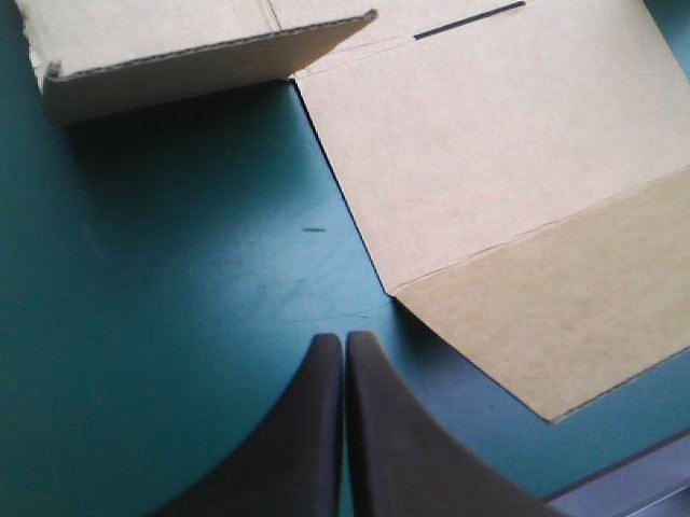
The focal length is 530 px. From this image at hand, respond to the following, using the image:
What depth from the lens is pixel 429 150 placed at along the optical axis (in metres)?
0.234

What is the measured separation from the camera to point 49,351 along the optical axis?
194mm

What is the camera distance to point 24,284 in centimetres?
19.8

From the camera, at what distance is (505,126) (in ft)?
0.794

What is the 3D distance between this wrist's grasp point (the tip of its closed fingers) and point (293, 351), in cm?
8.9

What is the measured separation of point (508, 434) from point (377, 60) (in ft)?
0.548

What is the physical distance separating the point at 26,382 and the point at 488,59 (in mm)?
232

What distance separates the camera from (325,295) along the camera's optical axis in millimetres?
213

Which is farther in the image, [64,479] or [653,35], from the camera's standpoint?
[653,35]

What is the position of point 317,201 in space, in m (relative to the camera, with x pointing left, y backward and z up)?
(0.009, -0.221, 0.013)

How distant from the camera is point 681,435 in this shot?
0.219 meters

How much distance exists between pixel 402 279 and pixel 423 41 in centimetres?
11.2

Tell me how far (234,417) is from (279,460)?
13.6 centimetres

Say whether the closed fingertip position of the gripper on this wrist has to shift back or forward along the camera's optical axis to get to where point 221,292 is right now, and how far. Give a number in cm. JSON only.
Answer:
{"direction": "forward", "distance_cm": 8.7}

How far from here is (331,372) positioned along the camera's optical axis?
0.096 m

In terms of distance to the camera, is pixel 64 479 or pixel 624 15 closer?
pixel 64 479

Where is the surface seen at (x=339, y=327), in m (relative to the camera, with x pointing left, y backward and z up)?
(0.000, -0.210, -0.038)

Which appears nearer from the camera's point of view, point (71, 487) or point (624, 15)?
point (71, 487)

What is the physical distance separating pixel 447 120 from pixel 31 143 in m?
0.172

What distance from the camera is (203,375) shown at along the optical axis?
199mm

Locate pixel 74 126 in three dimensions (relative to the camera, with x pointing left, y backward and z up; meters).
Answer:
(0.105, -0.213, 0.042)

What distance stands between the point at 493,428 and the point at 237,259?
120 mm

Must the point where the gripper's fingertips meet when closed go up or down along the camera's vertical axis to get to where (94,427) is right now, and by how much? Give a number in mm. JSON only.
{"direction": "down", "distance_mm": 37}

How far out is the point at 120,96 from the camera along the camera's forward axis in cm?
18.6

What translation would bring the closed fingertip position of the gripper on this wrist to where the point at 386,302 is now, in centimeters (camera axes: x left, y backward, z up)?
(-1.7, -9.5, 0.3)
